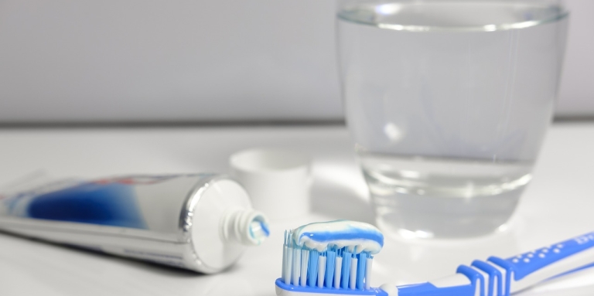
Nearer to camera: the white tube cap at [274, 181], or the toothpaste on bristle at [339, 236]? Format: JSON -> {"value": "toothpaste on bristle"}
Has point [114, 222] got more than 200 millimeters of space between it and the camera? Format: JSON -> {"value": true}
Tell me the distance from the viewpoint to point [123, 166]. I need it in millimetres. Format: JSON -> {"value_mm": 468}
Given the toothbrush bristle at [325, 267] and point [440, 114], return the one farther from the camera. Format: JSON -> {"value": "point [440, 114]"}
Estimate the camera's range to point [65, 131]. I need it in millimetres. Format: JSON -> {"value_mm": 518}
Next, the distance between point [65, 131] and point [440, 114]. I need it in millimetres. Format: JSON -> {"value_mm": 206}
Please give distance of the toothbrush bristle at [325, 267] from the white tube cap at [274, 181]. I need it in millimetres. Format: JSON -> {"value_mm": 91}
